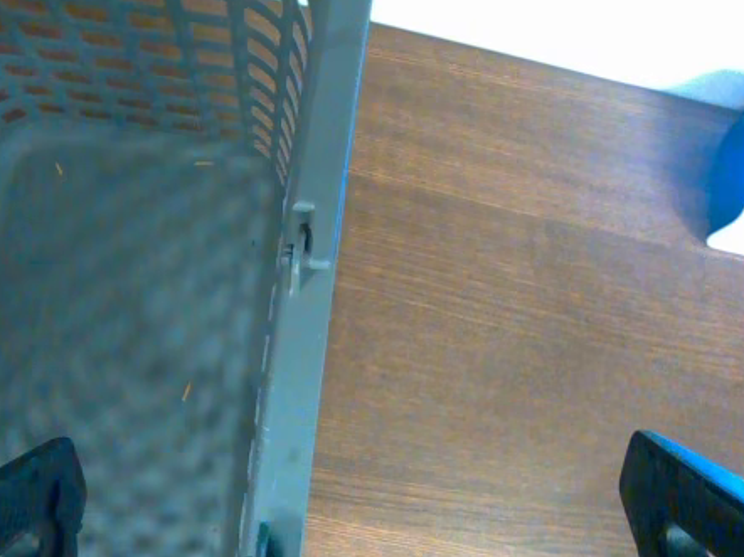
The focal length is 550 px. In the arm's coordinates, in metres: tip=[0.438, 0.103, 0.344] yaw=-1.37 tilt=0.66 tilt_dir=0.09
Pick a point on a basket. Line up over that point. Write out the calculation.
Basket: pixel (88, 120)
Where the gripper would land: (317, 400)
Error right in the picture ≈ -0.189 m
Error up in the picture ≈ 0.220 m
Picture right, in the arm's axes = (cos(yaw), sin(yaw)) = (cos(-1.37), sin(-1.37)) = (0.199, -0.980)
Picture up, in the arm's axes = (-sin(yaw), cos(yaw)) = (0.980, 0.199)
Move = error right * picture right + error up * picture up = -0.189 * (0.199, -0.980) + 0.220 * (0.980, 0.199) = (0.178, 0.229) m
Target = tip + move = (0.438, 0.103) + (0.178, 0.229) = (0.616, 0.332) m
Distance to move = sqrt(0.178^2 + 0.229^2) = 0.290 m
Lined up before the move (within 0.02 m)? 0.290 >= 0.02, so no
